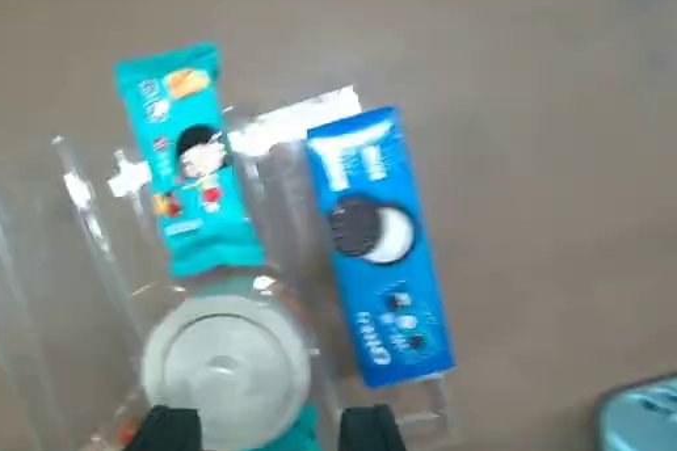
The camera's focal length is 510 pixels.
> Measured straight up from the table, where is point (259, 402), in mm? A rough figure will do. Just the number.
178
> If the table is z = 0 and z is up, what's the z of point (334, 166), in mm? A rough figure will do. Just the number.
85
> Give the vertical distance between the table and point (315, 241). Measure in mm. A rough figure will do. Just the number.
0
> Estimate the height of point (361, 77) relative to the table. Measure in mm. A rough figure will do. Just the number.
0
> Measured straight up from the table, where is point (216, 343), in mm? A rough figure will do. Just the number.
176
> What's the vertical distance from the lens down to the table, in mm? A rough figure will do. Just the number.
407
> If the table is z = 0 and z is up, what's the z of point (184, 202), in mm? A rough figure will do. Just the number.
127
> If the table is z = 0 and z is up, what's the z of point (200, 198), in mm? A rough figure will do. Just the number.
128
